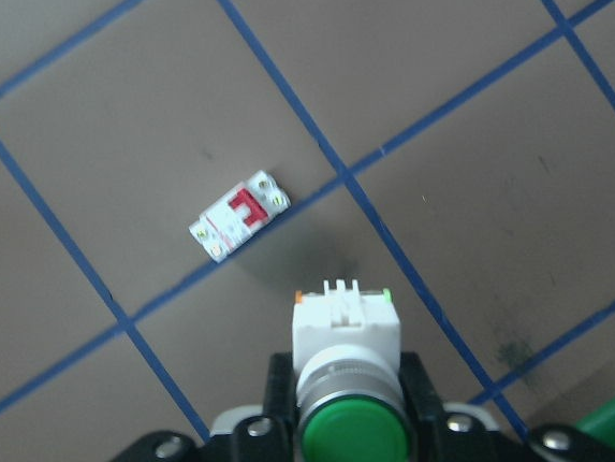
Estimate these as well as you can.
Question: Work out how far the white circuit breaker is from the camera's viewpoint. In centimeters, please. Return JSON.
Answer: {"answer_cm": 37.8}

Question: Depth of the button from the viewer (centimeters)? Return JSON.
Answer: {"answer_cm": 13.1}

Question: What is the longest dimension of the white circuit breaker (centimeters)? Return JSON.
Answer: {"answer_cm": 8.0}

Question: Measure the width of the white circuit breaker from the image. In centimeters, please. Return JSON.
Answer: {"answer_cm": 3.8}

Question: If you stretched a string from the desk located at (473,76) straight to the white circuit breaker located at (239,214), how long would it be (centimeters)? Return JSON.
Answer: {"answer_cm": 24.5}

